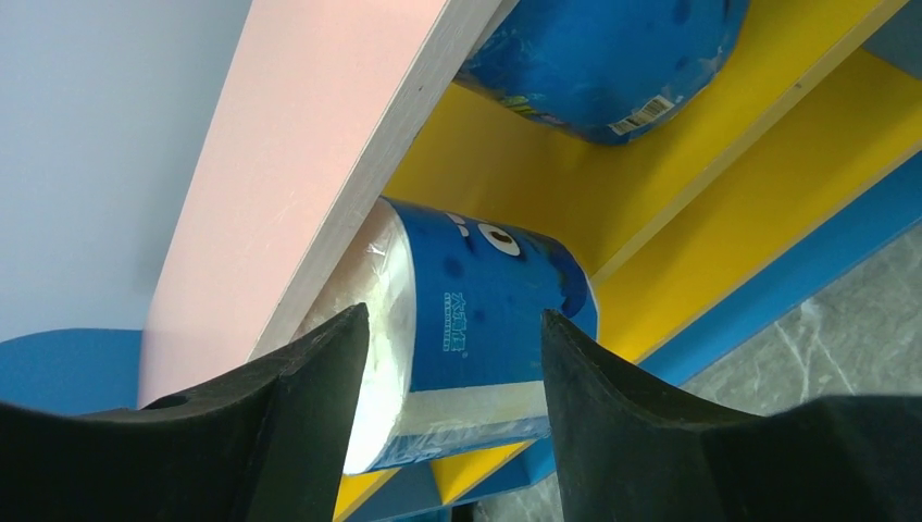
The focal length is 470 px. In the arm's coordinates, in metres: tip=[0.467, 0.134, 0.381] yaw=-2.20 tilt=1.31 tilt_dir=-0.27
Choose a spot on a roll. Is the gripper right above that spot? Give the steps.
Roll: at (456, 277)
Going straight down, the gripper lands at: (834, 356)
Gap right in the image: about -0.008 m
Gap up in the image: about 0.016 m
Image right, in the arm's axes = (cos(yaw), sin(yaw)) = (cos(-2.20), sin(-2.20)) = (-0.589, -0.808)
Image up, in the arm's axes = (-sin(yaw), cos(yaw)) = (0.808, -0.589)
Move = gap right * image right + gap up * image up = -0.008 * (-0.589, -0.808) + 0.016 * (0.808, -0.589) = (0.018, -0.003) m
New position = tip + move = (0.467, 0.134) + (0.018, -0.003) = (0.485, 0.131) m
Length of the move = sqrt(0.018^2 + (-0.003)^2) = 0.018 m
Lined up (within 0.02 m)? 0.018 < 0.02, so yes
